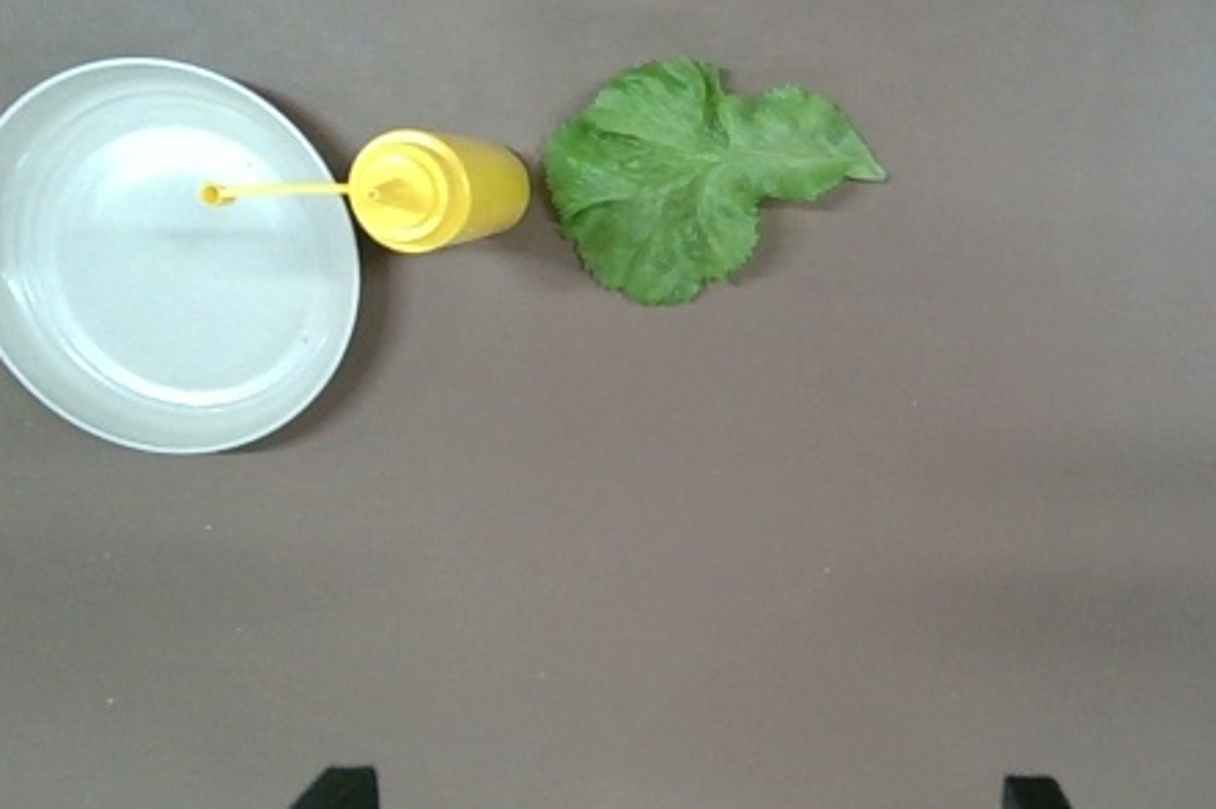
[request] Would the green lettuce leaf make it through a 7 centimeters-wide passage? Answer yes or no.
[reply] No
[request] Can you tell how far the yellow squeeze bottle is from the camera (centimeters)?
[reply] 40 centimeters
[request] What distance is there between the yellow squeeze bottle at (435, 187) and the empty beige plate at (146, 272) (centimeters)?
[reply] 25 centimeters
